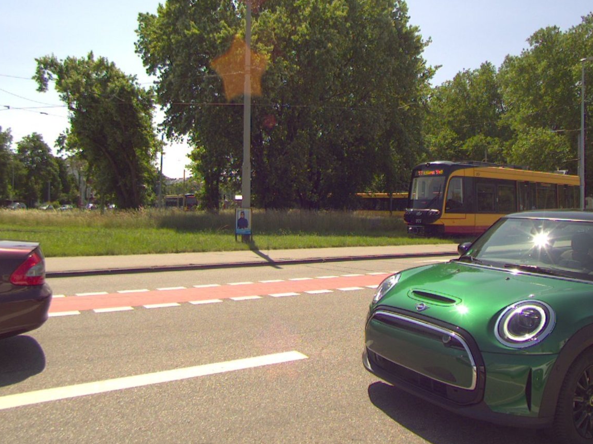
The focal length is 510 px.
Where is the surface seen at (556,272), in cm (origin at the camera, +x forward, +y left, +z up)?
(372, -185, -34)

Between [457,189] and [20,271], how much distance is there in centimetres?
2071

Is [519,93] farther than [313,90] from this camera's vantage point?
Yes

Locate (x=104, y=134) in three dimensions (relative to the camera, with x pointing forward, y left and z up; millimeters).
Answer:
(39907, 15342, 6670)

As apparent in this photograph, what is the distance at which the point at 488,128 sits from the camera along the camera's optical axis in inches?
3114

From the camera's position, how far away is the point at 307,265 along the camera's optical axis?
12.6m

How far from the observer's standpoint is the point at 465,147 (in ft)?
252

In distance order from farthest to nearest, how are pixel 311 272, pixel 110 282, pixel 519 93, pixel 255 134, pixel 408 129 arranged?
pixel 519 93
pixel 408 129
pixel 255 134
pixel 311 272
pixel 110 282

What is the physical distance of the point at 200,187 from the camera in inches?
1778

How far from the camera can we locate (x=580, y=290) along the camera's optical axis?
3.44 metres

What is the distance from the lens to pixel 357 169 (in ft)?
135

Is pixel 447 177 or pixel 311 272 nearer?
pixel 311 272

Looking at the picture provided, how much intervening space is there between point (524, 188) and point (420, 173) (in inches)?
246

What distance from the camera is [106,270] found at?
11.6m

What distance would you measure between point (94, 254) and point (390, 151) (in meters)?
34.0

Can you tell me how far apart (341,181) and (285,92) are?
13.4 m

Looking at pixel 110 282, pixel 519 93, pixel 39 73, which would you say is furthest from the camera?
pixel 519 93

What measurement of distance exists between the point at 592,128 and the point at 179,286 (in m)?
54.7

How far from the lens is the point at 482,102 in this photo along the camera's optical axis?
3014 inches

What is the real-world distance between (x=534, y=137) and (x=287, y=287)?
5215 cm

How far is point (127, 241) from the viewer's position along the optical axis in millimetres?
15007

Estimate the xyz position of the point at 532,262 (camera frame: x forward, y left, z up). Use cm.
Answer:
(402, -181, -30)
